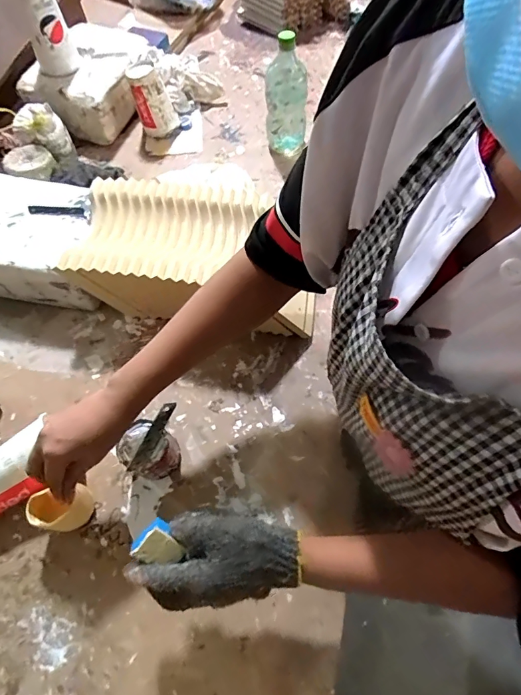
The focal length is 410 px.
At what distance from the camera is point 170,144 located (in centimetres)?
90.1

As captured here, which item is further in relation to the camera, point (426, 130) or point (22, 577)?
point (22, 577)

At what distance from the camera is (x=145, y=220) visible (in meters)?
0.653

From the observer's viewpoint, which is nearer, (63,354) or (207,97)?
(63,354)

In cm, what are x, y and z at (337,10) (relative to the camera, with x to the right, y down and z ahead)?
(21.3, -93.5, 113.1)

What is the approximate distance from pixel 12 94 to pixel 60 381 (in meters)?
0.665

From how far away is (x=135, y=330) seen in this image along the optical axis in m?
0.676

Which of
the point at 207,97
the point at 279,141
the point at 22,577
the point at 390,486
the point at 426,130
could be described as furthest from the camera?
the point at 207,97

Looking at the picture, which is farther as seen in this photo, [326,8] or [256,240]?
[326,8]

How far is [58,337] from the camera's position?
0.684 meters

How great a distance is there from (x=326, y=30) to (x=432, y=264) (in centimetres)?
124.3

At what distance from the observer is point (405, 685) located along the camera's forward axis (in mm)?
1141

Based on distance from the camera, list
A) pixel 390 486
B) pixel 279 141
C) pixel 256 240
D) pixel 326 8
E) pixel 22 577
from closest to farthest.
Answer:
1. pixel 390 486
2. pixel 256 240
3. pixel 22 577
4. pixel 279 141
5. pixel 326 8

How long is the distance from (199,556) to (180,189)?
1.835 ft

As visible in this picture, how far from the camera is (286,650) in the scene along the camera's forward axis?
46.5 cm

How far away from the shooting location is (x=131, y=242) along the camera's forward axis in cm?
62.8

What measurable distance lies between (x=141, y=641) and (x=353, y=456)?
0.329m

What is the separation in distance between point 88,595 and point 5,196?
632mm

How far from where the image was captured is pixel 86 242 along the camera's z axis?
2.075 feet

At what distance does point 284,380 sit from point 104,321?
320 millimetres

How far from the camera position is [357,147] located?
31.3cm

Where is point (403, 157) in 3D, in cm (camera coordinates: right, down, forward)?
(9.3, -12.4, 26.5)

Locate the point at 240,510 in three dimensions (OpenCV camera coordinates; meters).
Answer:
(-0.027, 0.214, 0.535)
